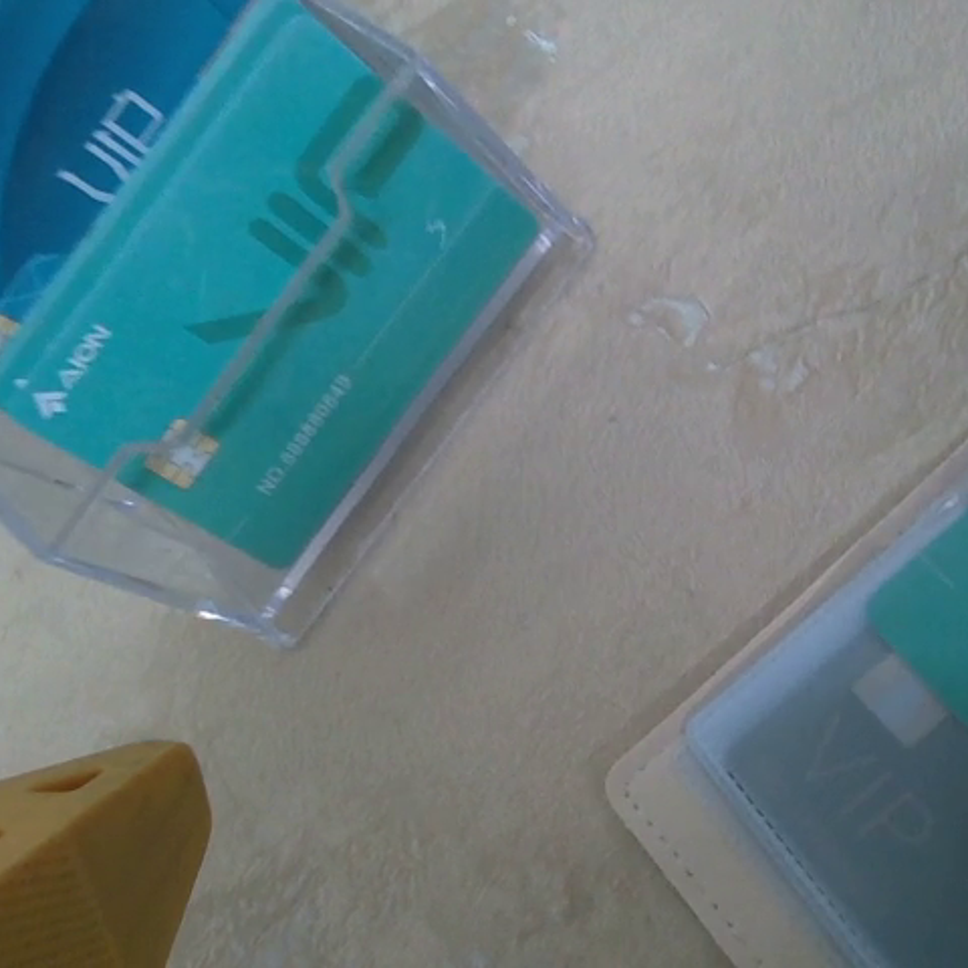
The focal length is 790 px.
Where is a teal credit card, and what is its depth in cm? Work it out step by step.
Location: (273, 156)
Edge pixels: (133, 488), (411, 107)
Span in pixels = sqrt((411 - 133)**2 + (488 - 107)**2) = 472 px
Actual span ~ 8.4 cm
Depth = focal length * actual span / span in pixels = 790 * 8.4 / 472 = 14.1 cm
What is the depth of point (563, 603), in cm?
14.3
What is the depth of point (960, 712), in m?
0.109
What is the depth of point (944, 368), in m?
0.129
